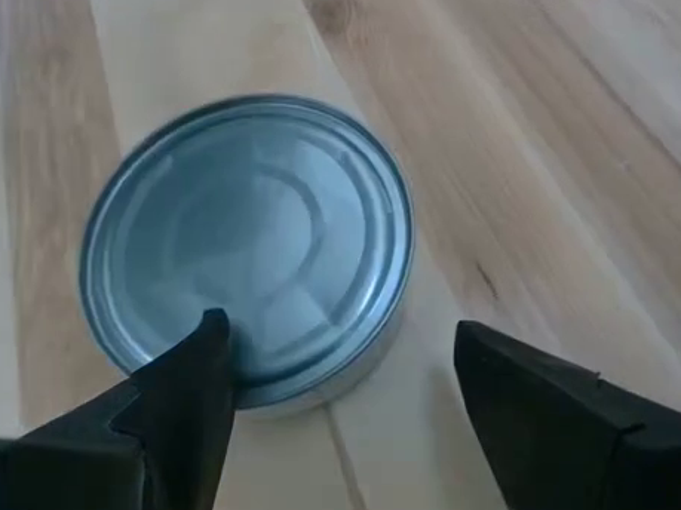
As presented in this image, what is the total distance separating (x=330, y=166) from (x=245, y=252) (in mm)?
30

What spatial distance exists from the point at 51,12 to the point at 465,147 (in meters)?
0.184

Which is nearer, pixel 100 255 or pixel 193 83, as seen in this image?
pixel 100 255

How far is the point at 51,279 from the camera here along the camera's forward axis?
148 mm

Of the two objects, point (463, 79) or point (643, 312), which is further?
point (463, 79)

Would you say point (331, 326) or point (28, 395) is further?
point (28, 395)

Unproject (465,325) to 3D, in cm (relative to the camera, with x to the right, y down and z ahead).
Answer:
(2.7, 1.5, 10.7)

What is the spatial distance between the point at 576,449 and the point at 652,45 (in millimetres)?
146

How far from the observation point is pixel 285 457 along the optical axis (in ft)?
0.400

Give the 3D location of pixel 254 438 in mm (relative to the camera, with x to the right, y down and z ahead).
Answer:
(-23, 48, 124)

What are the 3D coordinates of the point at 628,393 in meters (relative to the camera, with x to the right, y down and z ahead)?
(0.042, 0.020, 0.073)

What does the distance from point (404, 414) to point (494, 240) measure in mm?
55

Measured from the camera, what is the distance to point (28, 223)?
15.7 centimetres

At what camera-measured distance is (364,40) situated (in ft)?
0.565

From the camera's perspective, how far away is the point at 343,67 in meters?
0.169

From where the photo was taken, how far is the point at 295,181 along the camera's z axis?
12.1 cm

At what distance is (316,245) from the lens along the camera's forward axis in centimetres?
11.5

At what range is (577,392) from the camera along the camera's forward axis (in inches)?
2.86

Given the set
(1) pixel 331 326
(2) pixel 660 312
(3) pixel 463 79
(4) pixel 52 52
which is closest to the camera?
(1) pixel 331 326

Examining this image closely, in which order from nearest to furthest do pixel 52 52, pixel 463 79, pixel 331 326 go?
pixel 331 326 < pixel 463 79 < pixel 52 52

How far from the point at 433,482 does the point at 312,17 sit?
0.161 meters

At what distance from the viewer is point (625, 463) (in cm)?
6.1

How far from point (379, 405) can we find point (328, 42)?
127mm
